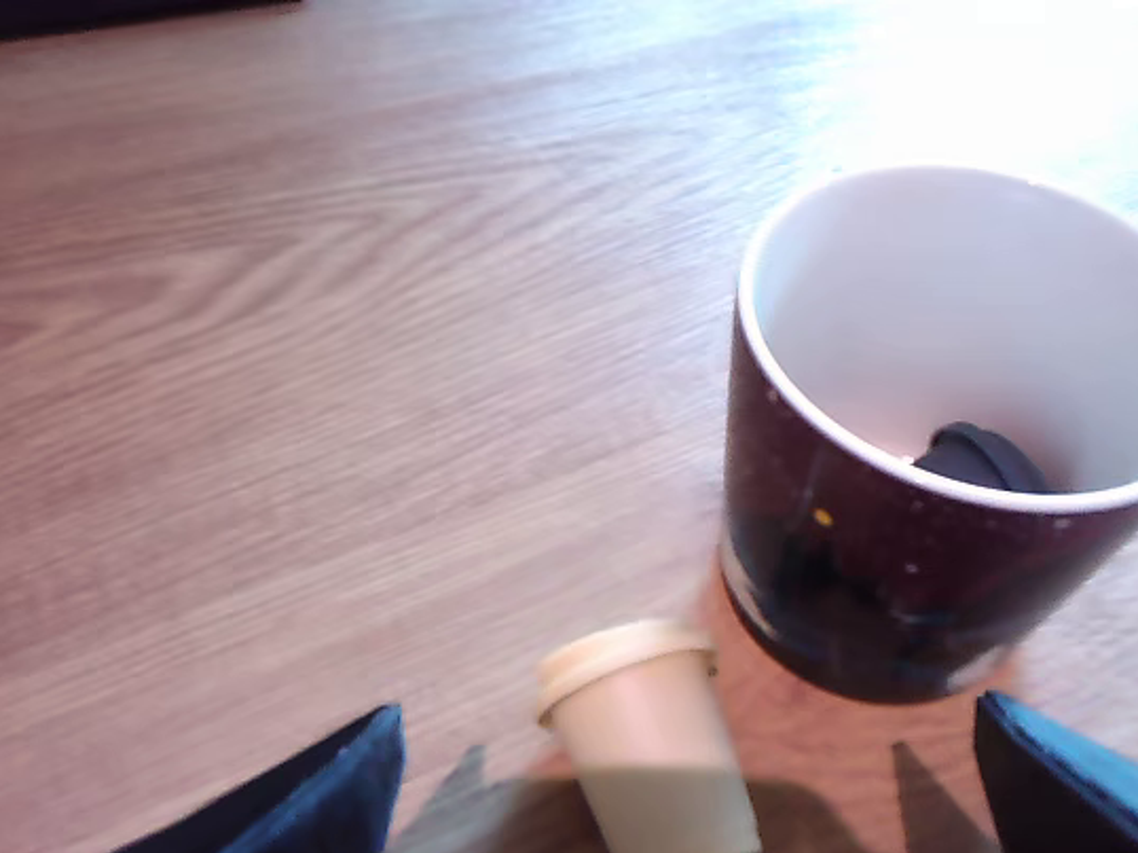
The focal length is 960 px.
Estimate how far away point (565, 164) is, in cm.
30.8
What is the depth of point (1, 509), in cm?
21.9
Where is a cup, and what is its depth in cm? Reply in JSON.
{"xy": [919, 297], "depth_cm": 19.7}
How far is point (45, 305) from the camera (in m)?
0.258
